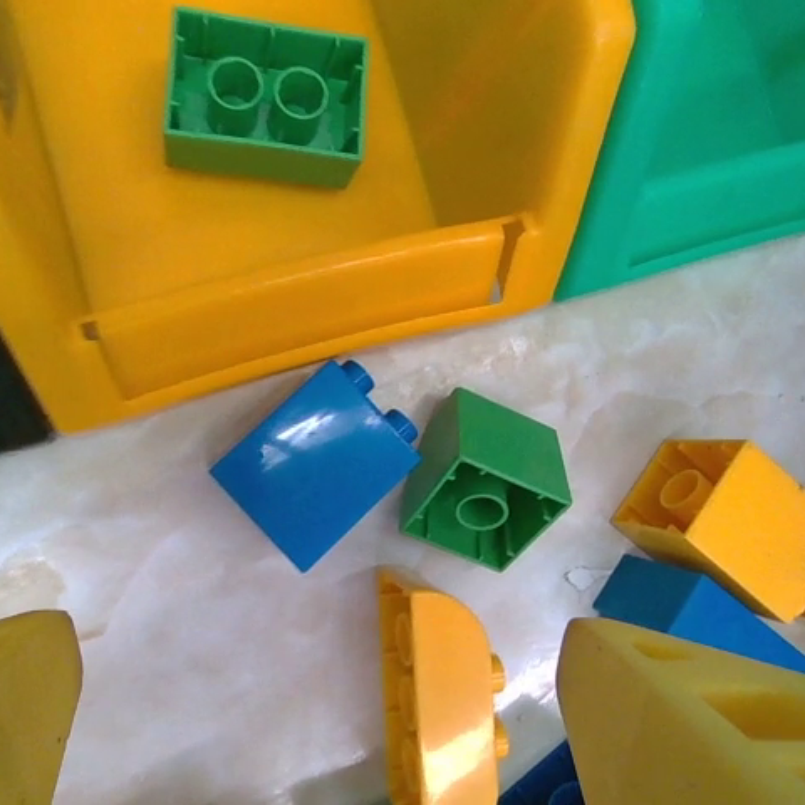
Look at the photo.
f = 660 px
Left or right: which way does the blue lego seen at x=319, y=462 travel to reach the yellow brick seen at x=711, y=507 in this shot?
right
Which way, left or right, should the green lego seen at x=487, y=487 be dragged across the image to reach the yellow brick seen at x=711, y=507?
right
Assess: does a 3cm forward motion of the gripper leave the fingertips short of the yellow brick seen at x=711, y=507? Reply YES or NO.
YES
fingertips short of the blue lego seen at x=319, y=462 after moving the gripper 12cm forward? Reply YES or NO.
NO
